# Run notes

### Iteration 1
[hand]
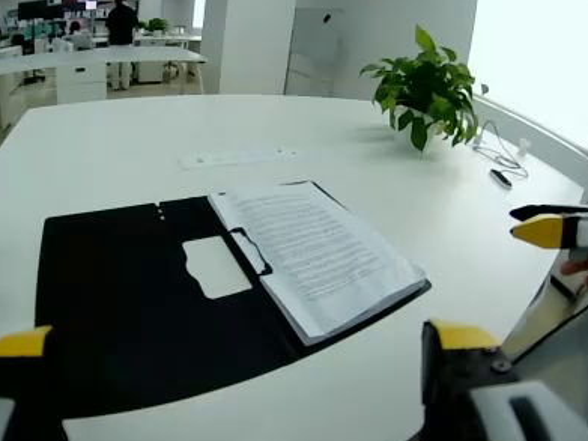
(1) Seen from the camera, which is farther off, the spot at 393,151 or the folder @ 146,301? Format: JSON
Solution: {"result": "spot at 393,151"}
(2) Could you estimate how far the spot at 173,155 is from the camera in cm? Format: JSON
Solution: {"result_cm": 62.8}

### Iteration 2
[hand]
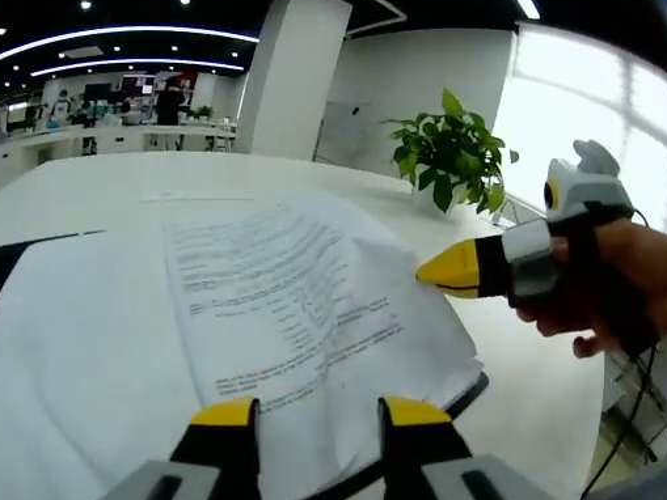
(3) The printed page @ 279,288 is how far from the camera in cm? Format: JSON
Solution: {"result_cm": 21.1}
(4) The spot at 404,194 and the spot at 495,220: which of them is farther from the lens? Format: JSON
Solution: {"result": "spot at 495,220"}
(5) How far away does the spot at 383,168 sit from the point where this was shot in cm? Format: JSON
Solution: {"result_cm": 293.5}
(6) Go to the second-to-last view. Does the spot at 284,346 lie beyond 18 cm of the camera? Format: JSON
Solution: {"result": true}
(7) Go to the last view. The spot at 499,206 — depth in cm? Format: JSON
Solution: {"result_cm": 77.1}
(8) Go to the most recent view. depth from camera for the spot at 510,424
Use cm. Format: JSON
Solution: {"result_cm": 14.1}
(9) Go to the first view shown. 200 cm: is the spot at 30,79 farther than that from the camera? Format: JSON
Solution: {"result": true}
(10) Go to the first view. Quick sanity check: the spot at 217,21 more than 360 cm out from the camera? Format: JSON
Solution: {"result": false}
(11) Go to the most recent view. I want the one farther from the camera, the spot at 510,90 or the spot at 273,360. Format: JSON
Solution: {"result": "spot at 510,90"}
